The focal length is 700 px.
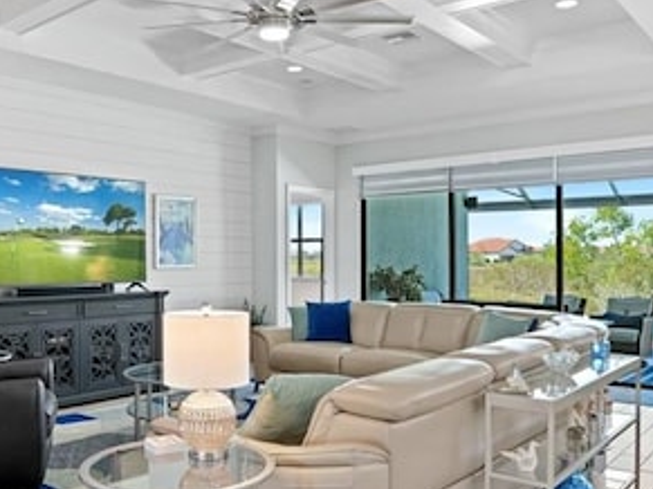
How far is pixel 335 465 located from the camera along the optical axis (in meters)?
2.33

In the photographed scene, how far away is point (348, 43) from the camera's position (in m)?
5.09

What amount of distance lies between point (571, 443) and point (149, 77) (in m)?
4.18

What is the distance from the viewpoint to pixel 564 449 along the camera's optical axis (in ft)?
11.4

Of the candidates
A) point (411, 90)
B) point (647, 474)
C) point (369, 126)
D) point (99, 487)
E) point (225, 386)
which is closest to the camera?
point (99, 487)

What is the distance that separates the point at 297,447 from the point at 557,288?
5.68 m

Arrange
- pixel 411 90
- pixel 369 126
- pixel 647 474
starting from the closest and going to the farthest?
pixel 647 474 → pixel 411 90 → pixel 369 126

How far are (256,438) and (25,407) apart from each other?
4.57 ft

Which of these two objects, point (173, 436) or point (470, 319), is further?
point (470, 319)

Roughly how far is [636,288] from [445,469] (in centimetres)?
533

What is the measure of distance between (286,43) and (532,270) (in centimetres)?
439

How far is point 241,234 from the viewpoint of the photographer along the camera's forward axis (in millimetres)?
7858

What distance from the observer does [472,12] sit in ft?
16.4

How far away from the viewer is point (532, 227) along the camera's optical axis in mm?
7802

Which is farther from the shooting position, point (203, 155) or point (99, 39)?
point (203, 155)

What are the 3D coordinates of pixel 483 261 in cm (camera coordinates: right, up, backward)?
(173, -20, -816)

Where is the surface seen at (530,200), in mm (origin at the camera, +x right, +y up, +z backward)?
(2120, 454, -7745)

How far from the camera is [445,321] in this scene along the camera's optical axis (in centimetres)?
608

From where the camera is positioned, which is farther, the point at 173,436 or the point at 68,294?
the point at 68,294

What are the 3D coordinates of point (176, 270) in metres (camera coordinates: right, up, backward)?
(-1.54, -0.27, -6.98)

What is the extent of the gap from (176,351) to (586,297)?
6.09 meters

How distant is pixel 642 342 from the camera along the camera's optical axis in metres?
7.01

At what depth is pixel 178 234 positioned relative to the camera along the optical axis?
7.01m
